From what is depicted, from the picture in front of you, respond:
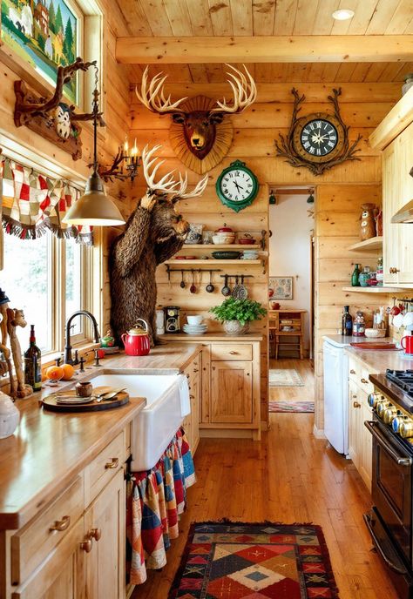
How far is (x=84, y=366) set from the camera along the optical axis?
345 centimetres

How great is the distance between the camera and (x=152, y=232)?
4.17 m

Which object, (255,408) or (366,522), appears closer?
(366,522)

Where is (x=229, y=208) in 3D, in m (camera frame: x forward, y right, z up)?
(5.13, 0.21, 0.84)

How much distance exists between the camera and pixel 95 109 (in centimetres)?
289

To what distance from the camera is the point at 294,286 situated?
10.7 metres

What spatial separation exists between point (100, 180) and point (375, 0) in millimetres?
2485

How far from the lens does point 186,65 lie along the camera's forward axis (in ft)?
15.7

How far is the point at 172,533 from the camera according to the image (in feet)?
8.93

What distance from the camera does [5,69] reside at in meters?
2.29

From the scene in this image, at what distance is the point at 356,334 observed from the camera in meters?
4.86

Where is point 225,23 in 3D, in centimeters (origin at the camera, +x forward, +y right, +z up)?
(413, 14, 207)

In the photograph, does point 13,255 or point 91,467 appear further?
point 13,255

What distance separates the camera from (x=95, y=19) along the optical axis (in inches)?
148

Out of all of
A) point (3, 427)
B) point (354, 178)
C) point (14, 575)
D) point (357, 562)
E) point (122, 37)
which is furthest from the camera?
point (354, 178)

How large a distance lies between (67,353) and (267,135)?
121 inches

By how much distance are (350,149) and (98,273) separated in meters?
2.59

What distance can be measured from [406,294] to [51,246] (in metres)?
2.81

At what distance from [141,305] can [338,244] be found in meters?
1.98

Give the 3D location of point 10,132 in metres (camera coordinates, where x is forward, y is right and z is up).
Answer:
(2.31, -0.82, 0.70)

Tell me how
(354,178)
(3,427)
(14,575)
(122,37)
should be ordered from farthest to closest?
(354,178) → (122,37) → (3,427) → (14,575)

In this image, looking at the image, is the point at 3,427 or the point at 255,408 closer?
the point at 3,427

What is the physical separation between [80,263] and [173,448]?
5.45 ft
